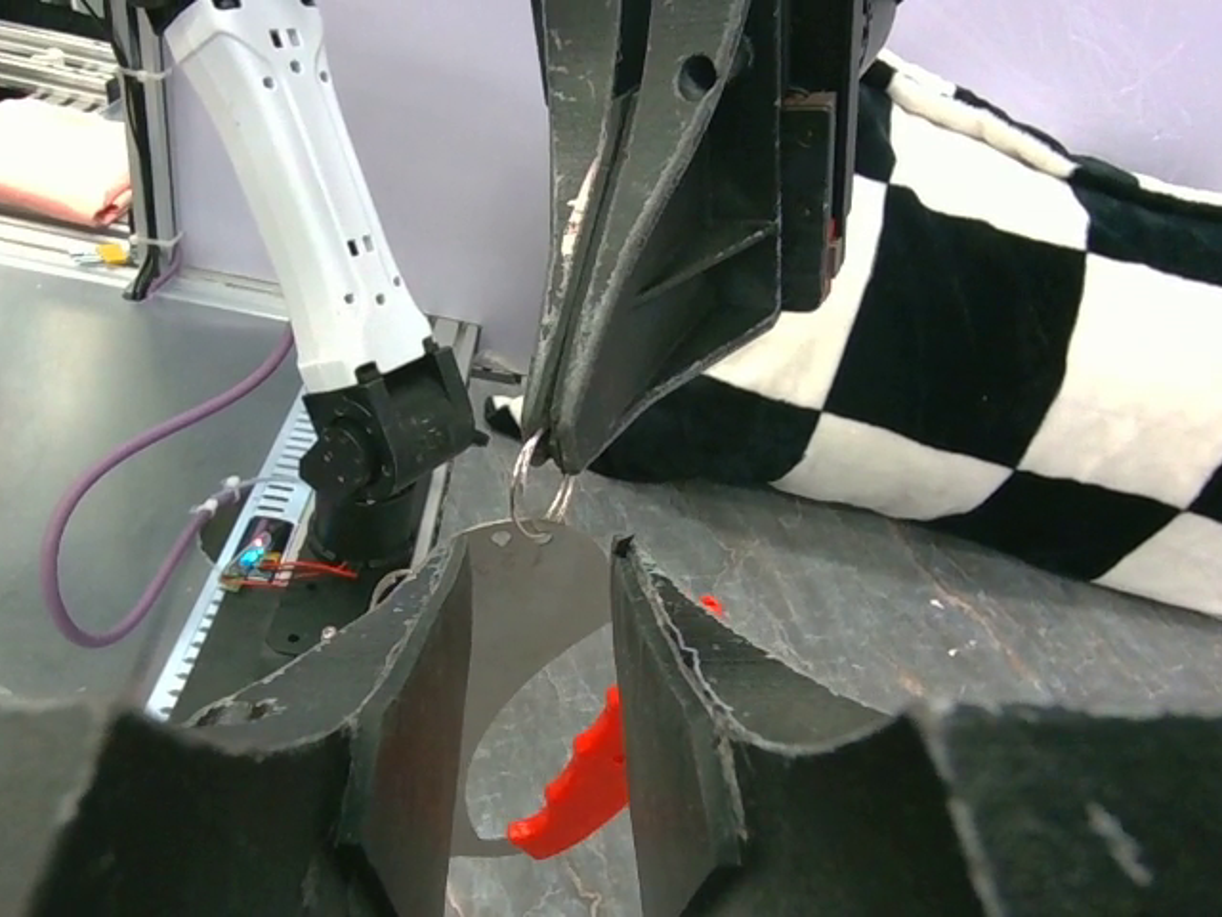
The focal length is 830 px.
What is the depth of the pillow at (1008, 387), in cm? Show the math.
Real size ~ 29.3 cm
Edges: (971, 537), (1067, 152)
Size in pixels = sqrt((1067 - 971)**2 + (537 - 152)**2) = 397 px
Distance from the camera = focal length * real size / size in pixels = 830 * 29.3 / 397 = 61.3 cm
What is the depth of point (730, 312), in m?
0.200
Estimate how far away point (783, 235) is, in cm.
19.9
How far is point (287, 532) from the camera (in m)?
0.545
